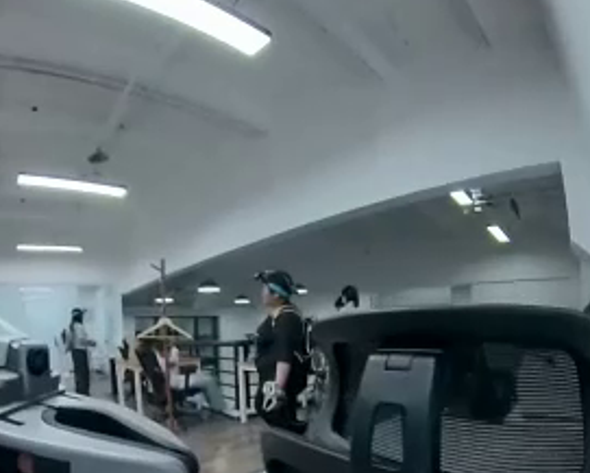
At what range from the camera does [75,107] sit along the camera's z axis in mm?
3071

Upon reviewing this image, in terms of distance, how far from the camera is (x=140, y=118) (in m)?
3.404

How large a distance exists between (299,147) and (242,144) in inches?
34.79

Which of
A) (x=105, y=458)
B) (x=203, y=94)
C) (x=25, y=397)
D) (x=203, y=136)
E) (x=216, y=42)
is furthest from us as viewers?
(x=203, y=136)

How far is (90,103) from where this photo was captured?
3069mm

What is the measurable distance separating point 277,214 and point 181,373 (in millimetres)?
1996

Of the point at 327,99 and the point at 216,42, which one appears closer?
the point at 216,42

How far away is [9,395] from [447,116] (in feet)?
9.002

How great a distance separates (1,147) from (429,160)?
4440 mm

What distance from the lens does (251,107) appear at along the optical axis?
10.927 feet

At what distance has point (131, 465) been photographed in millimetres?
111

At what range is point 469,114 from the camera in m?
2.263

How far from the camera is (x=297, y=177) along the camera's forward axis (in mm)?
3319

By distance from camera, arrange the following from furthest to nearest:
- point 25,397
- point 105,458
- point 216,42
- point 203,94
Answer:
point 203,94 → point 216,42 → point 25,397 → point 105,458

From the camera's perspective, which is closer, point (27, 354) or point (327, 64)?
point (27, 354)

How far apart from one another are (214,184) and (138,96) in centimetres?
143.6

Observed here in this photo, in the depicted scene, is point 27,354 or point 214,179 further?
point 214,179

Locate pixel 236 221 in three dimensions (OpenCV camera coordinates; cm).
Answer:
(-67.2, -18.8, 386.4)

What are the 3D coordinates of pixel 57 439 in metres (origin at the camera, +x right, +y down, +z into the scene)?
(-0.111, 0.085, 0.109)

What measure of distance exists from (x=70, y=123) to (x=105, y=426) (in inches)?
160.63

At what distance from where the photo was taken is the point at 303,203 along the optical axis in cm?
323.6

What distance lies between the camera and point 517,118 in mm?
2041

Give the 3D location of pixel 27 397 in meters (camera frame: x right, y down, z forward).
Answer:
(-0.160, 0.084, 0.142)
